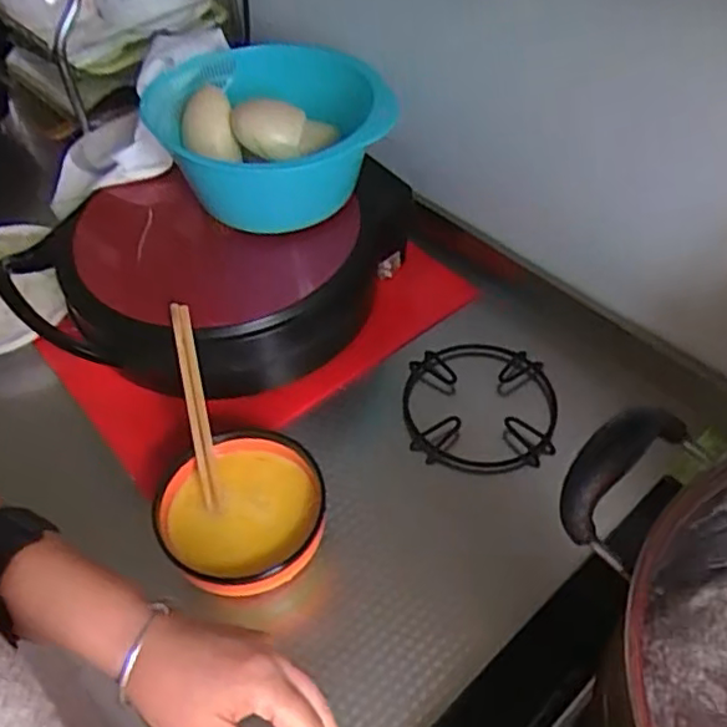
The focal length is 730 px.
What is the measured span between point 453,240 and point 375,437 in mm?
259

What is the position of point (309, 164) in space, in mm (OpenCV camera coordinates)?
(-46, -168, 615)

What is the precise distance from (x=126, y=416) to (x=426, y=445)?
299mm

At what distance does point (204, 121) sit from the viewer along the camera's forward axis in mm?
715

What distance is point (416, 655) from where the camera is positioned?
0.574 m

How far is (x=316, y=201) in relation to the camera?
26.93 inches

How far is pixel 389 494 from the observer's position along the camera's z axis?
67.4 cm

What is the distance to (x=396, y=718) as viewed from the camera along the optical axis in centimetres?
54.5

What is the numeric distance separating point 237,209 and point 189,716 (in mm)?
450

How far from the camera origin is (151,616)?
40.6 cm

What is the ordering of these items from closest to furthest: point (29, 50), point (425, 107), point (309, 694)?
point (309, 694)
point (425, 107)
point (29, 50)

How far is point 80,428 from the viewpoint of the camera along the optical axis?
725 mm

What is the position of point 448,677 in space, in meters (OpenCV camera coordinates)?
(0.065, 0.241, 0.559)

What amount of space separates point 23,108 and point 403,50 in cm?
59.7

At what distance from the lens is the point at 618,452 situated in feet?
1.247

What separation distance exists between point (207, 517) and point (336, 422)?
0.165 metres

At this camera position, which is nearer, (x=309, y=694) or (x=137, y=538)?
(x=309, y=694)

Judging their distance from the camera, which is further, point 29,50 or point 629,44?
point 29,50

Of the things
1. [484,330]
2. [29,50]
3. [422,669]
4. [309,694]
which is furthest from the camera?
[29,50]

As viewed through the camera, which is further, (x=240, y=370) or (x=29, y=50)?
(x=29, y=50)

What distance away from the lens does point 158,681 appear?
0.391 meters

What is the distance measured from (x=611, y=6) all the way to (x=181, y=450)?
51.2 cm

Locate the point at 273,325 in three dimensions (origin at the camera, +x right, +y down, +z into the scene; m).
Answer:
(-0.082, -0.035, 0.665)
